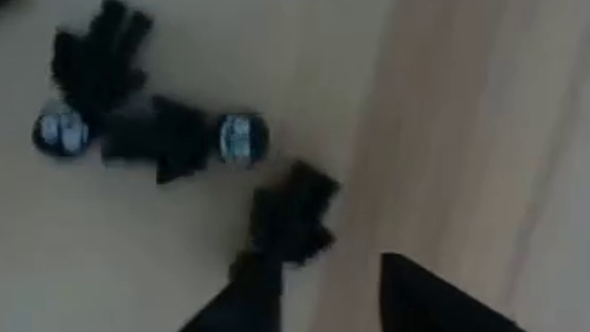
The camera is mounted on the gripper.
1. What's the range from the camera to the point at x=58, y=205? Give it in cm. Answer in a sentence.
In camera coordinates, the point at x=58, y=205 has a depth of 12.0 centimeters.
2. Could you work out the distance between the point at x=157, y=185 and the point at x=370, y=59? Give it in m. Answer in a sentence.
Measured point to point, the point at x=157, y=185 and the point at x=370, y=59 are 0.054 meters apart.
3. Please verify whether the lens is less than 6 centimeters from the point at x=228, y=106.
No
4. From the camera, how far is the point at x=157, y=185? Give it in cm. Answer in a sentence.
The point at x=157, y=185 has a depth from the camera of 12.3 centimeters.
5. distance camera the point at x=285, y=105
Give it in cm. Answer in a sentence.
The point at x=285, y=105 appears at a camera distance of 12.4 centimeters.
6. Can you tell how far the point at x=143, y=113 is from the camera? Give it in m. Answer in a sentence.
Seen from the camera, the point at x=143, y=113 lies at a depth of 0.117 meters.
